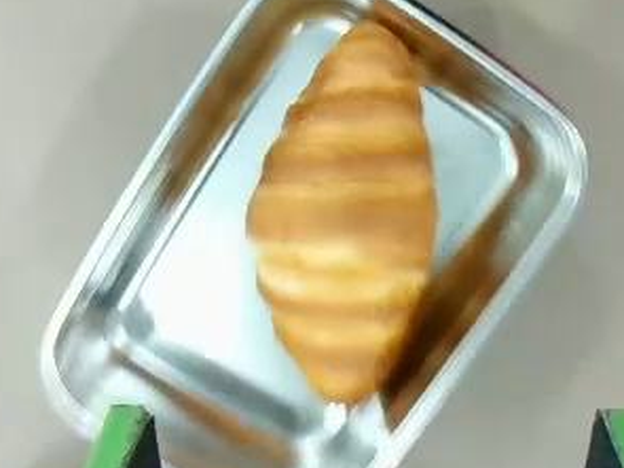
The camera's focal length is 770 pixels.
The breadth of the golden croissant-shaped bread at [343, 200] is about 6 centimetres.
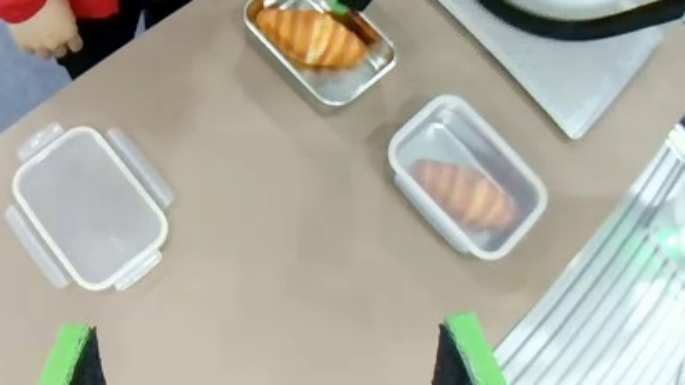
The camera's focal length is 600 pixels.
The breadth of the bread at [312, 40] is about 7 centimetres.
